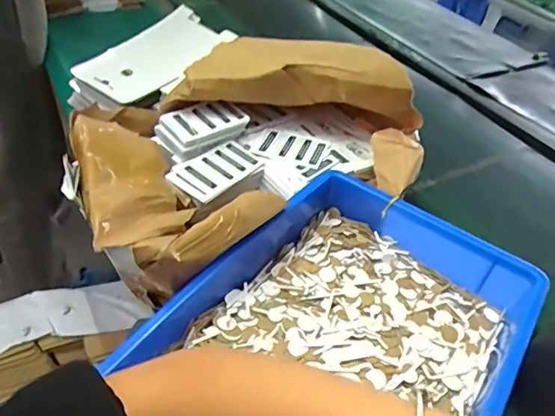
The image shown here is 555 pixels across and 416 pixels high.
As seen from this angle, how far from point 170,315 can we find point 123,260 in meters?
0.072

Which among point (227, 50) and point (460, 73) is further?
point (460, 73)

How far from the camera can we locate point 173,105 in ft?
2.142

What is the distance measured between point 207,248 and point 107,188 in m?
0.133

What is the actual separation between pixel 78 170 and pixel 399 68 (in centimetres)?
46.0

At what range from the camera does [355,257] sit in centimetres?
58.0

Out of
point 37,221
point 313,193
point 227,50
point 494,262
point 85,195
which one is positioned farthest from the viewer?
point 37,221

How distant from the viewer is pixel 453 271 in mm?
582

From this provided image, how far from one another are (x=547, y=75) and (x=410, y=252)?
2.608 ft

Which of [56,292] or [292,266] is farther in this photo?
[56,292]

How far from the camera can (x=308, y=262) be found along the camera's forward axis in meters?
0.574

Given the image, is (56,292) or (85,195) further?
(56,292)

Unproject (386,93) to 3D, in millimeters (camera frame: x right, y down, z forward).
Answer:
(148, -155, 640)

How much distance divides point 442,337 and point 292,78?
14.63 inches

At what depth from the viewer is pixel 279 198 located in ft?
1.727

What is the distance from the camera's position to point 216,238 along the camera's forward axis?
0.479 m

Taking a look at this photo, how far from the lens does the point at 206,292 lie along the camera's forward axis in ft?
1.582

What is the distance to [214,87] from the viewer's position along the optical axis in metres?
0.648

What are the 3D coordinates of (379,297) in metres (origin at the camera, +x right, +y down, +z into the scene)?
(0.117, 0.102, 0.536)

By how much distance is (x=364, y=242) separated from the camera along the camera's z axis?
1.979 ft

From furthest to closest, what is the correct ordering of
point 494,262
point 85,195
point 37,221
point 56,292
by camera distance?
1. point 37,221
2. point 56,292
3. point 494,262
4. point 85,195

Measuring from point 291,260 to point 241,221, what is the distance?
109mm

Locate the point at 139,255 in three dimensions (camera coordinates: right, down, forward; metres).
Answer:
(-0.131, 0.045, 0.445)
